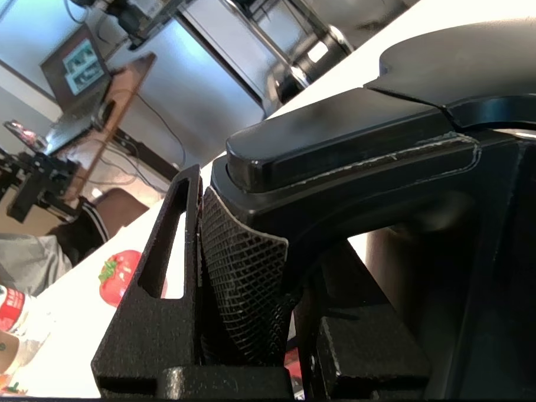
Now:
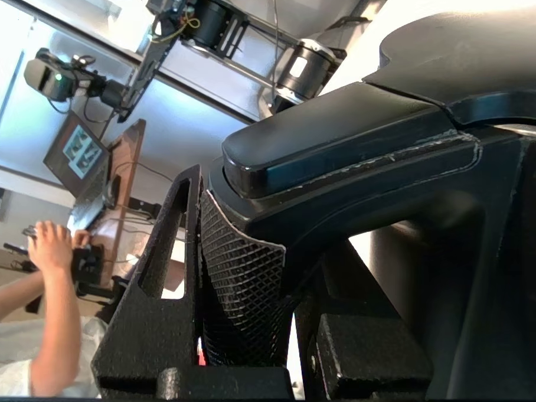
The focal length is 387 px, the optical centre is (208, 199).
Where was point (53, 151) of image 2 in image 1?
[53, 58]
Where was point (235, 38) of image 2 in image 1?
[267, 4]
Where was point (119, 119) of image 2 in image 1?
[130, 47]
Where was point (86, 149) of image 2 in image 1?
[88, 66]
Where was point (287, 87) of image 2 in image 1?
[301, 68]
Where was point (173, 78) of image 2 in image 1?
[193, 25]
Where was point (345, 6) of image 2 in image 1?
[378, 10]
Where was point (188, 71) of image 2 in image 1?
[209, 24]
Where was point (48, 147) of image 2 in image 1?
[49, 53]
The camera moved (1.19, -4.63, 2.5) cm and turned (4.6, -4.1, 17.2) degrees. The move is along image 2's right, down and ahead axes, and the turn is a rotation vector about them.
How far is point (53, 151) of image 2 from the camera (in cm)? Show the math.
Match in image 1: (53, 58)
Lens distortion: small
Corrected for the turn = (53, 58) rotated by (-4.6, 4.1, -17.2) degrees = (58, 140)
Disparity in y = 140 - 151 = -11 px
Pixels from centre = 140 - 199 = -59 px
Depth = (focal length · move down - pixels from centre · move ahead) / disparity = (387 · (-4.63) - (-59) · 2.5) / (-11) = (-1791.81 - (-147.5)) / (-11) = -1644.31 / (-11) = 149.5 cm
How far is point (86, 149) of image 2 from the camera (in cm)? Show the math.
Match in image 1: (88, 66)
Lens distortion: small
Corrected for the turn = (88, 66) rotated by (-4.6, 4.1, -17.2) degrees = (92, 137)
Disparity in y = 137 - 149 = -12 px
Pixels from centre = 137 - 199 = -62 px
Depth = (focal length · move down - pixels from centre · move ahead) / disparity = (387 · (-4.63) - (-62) · 2.5) / (-12) = (-1791.81 - (-155)) / (-12) = -1636.81 / (-12) = 136.4 cm
